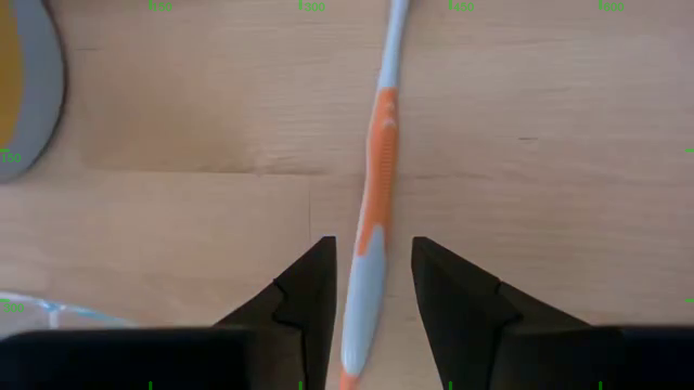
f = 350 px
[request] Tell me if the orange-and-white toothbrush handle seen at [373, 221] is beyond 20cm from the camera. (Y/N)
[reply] N
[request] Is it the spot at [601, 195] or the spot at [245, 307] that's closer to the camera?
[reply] spot at [245, 307]
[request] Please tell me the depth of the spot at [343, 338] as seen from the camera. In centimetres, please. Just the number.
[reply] 14.1
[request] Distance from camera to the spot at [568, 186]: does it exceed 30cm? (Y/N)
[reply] N
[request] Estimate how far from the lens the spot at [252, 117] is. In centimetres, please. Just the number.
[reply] 14.1
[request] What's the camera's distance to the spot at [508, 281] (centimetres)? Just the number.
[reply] 12.9
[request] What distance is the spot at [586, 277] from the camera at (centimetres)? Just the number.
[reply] 12.4
